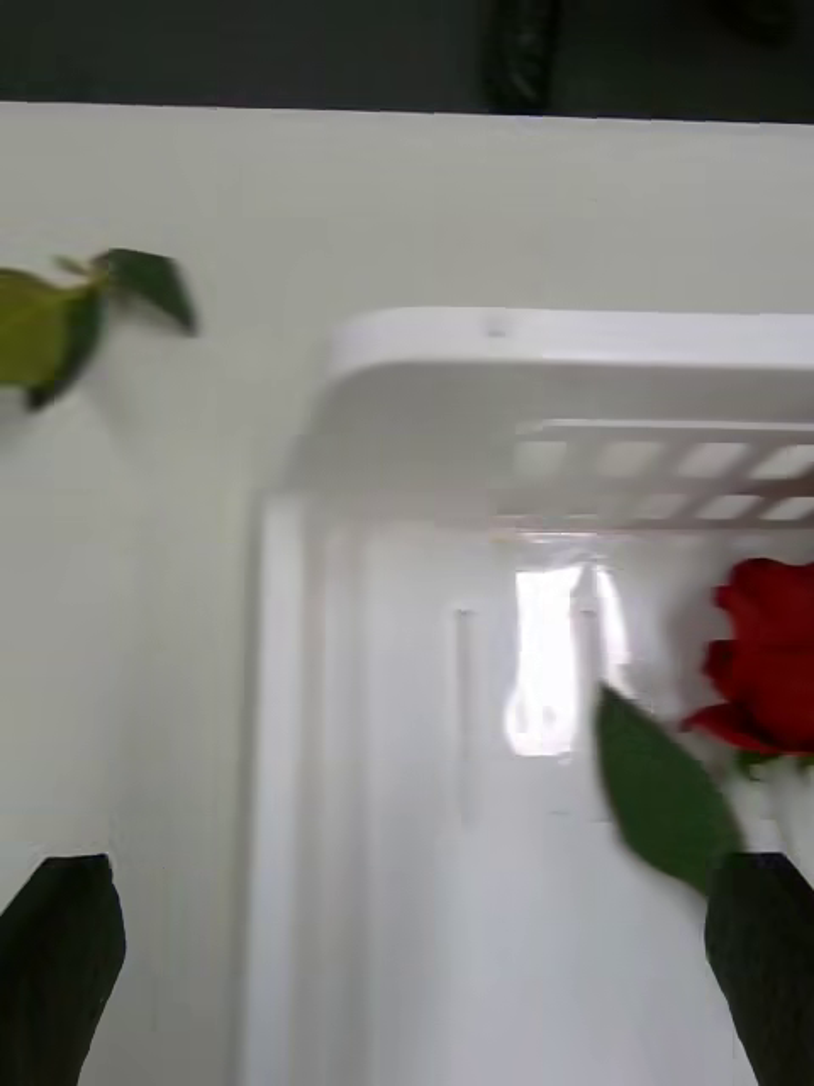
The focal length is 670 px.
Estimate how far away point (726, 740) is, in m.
0.221
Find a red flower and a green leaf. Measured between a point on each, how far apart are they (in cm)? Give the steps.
Red flower: pixel (772, 654), depth ~ 21.5 cm
Green leaf: pixel (663, 794), depth ~ 22.3 cm
Difference in the image plane ~ 5.8 cm
Depth difference = 22.3 - 21.5 = 0.8 cm
Distance = sqrt(difference in the image plane**2 + depth difference**2) = sqrt(5.8**2 + 0.8**2) = 5.9 cm
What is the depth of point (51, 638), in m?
0.251
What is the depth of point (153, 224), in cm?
29.1
